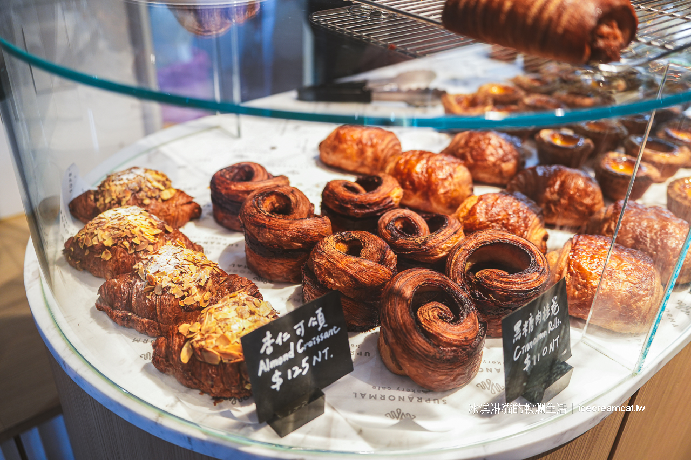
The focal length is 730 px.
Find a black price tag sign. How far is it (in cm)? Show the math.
Pixel: (297, 361)
Endpoints: (265, 420), (334, 290)
Size in the image = sqrt((334 - 265)**2 + (420 - 290)**2) = 147 px
Real size ~ 10.4 cm
Depth = focal length * real size / size in the image = 730 * 10.4 / 147 = 51.6 cm
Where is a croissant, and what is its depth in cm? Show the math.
Pixel: (168, 290)
Endpoints: (96, 307), (245, 277)
Size in the image = sqrt((245 - 96)**2 + (307 - 277)**2) = 152 px
Real size ~ 12.5 cm
Depth = focal length * real size / size in the image = 730 * 12.5 / 152 = 60.0 cm
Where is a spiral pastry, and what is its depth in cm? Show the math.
Pixel: (429, 330)
Endpoints: (401, 272), (458, 385)
Size in the image = sqrt((458 - 401)**2 + (385 - 272)**2) = 127 px
Real size ~ 9.5 cm
Depth = focal length * real size / size in the image = 730 * 9.5 / 127 = 54.6 cm
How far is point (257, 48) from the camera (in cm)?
60.9
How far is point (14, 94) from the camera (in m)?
0.568
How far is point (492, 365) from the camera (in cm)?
58.8
